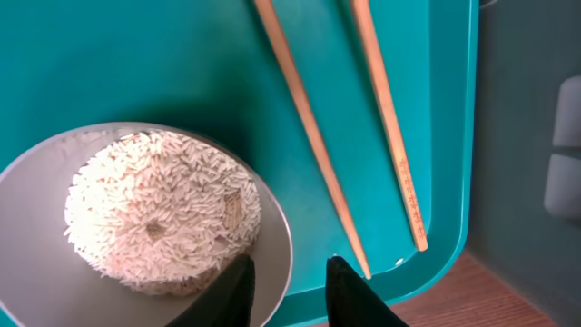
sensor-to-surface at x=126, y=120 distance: 6 inches
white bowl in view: yes
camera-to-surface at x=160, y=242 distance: 6 inches
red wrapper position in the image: can't see any red wrapper
